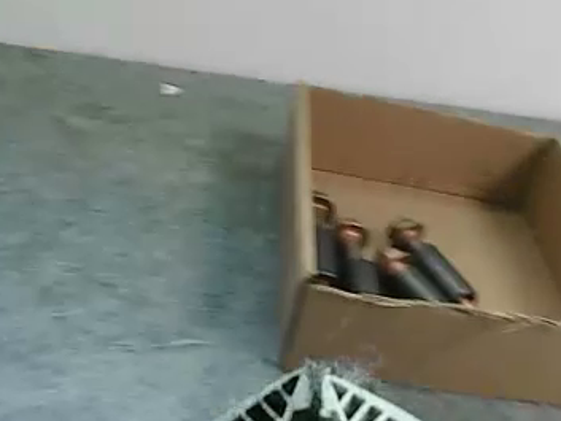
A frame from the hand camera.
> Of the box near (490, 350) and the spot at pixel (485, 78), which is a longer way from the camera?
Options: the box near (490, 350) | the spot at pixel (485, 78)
the spot at pixel (485, 78)
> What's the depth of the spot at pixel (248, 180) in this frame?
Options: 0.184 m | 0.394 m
0.394 m
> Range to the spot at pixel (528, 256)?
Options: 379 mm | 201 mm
379 mm
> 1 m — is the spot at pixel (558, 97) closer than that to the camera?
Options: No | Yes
Yes
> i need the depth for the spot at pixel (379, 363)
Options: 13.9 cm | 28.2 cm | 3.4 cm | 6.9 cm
28.2 cm
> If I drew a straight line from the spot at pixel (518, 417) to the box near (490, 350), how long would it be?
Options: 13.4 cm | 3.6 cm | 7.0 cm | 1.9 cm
3.6 cm
